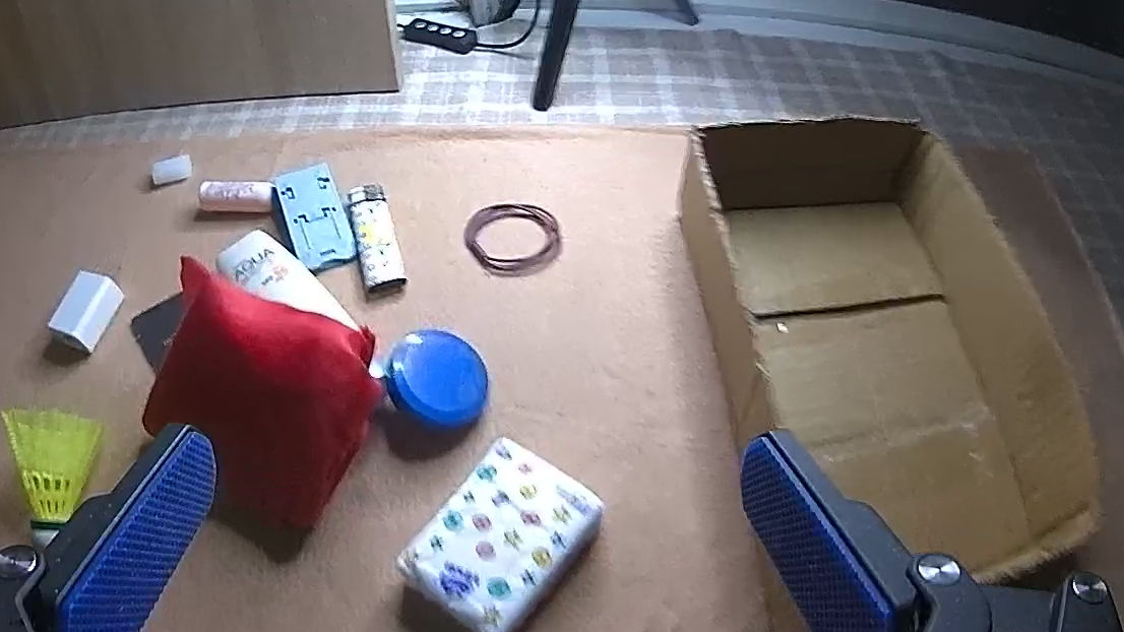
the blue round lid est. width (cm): 5.1
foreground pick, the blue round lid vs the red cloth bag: red cloth bag
